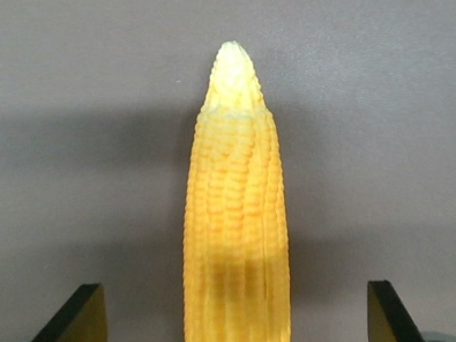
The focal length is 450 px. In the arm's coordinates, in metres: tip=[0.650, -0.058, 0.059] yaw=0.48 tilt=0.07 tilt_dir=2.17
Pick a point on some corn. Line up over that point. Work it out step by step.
Corn: pixel (237, 267)
Spot straight below the gripper: (240, 272)
Gap right in the picture ≈ -0.001 m
Gap up in the picture ≈ 0.002 m
Picture right, in the arm's axes = (cos(yaw), sin(yaw)) = (cos(0.48), sin(0.48)) = (0.887, 0.462)
Picture up, in the arm's axes = (-sin(yaw), cos(yaw)) = (-0.462, 0.887)
Move = gap right × picture right + gap up × picture up = -0.001 × (0.887, 0.462) + 0.002 × (-0.462, 0.887) = (-0.002, 0.001) m
Goal = tip + move = (0.650, -0.058) + (-0.002, 0.001) = (0.648, -0.057) m
Length of the move = √((-0.002)² + 0.001²) = 0.002 m
Lined up before moving (within 0.02 m)? 0.002 < 0.02, so yes
